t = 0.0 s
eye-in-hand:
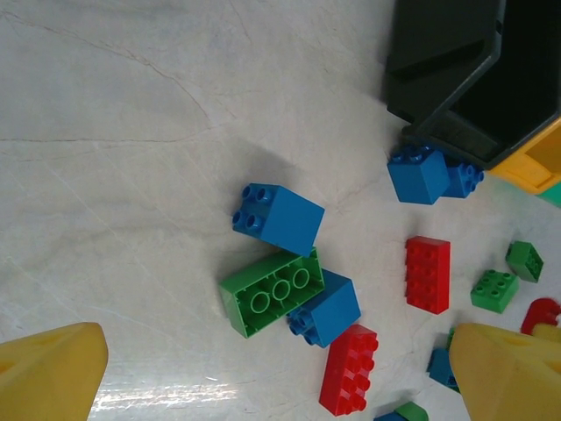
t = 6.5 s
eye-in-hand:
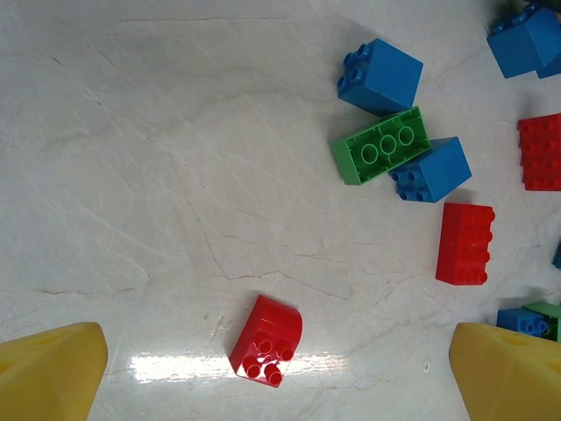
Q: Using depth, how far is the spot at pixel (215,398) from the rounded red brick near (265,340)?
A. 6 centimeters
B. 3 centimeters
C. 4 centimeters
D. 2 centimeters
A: A. 6 centimeters
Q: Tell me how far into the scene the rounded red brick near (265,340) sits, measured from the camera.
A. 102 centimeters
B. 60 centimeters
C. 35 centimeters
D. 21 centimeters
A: D. 21 centimeters
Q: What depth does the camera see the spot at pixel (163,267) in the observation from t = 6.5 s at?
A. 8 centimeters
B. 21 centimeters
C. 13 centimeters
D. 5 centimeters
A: B. 21 centimeters
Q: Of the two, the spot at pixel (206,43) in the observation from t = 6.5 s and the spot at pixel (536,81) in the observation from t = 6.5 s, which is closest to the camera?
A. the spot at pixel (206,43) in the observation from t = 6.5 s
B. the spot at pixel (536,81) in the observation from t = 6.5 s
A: A. the spot at pixel (206,43) in the observation from t = 6.5 s
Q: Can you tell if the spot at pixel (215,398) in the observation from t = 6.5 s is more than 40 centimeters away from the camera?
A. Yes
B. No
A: B. No
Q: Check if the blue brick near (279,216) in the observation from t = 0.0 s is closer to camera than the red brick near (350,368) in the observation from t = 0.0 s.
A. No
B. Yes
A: B. Yes
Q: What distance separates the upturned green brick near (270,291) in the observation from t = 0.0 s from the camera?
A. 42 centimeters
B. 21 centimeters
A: B. 21 centimeters
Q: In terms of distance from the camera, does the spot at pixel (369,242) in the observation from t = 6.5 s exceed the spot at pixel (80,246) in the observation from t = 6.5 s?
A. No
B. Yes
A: B. Yes
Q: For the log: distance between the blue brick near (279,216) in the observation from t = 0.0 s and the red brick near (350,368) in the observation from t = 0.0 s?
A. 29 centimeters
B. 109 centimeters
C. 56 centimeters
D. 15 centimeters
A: D. 15 centimeters
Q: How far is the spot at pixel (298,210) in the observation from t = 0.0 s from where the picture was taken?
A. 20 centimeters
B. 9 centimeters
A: A. 20 centimeters
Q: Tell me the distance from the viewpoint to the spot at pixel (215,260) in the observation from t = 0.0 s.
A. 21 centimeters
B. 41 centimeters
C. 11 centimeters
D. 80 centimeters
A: A. 21 centimeters
